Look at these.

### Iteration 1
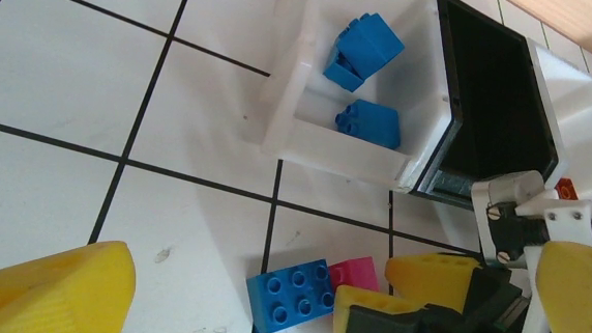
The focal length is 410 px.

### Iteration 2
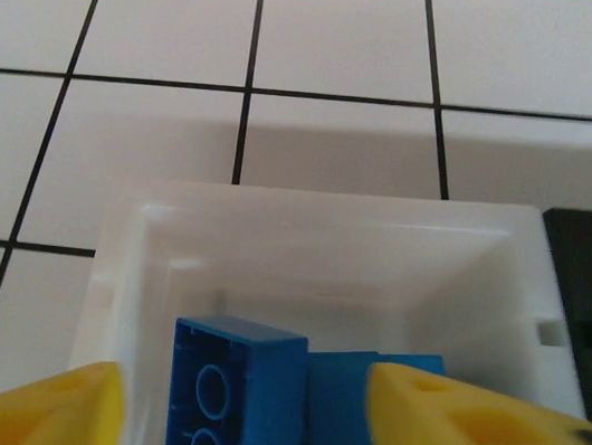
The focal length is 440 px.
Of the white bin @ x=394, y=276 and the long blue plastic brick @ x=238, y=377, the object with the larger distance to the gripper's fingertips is the white bin.
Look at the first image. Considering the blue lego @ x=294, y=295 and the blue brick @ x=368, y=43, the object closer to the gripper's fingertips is the blue lego.
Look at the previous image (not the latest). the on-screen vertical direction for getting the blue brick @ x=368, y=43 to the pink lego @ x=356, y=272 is down
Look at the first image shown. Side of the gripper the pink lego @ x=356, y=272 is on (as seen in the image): right
